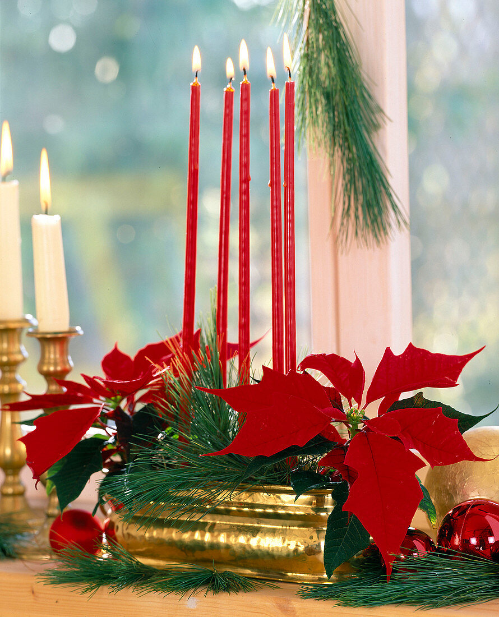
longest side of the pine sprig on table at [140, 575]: 17.6cm.
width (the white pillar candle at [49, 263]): 2.7cm.
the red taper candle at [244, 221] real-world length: 26.5cm.
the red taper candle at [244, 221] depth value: 70.6cm.
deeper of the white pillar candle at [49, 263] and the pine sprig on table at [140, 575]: The white pillar candle.
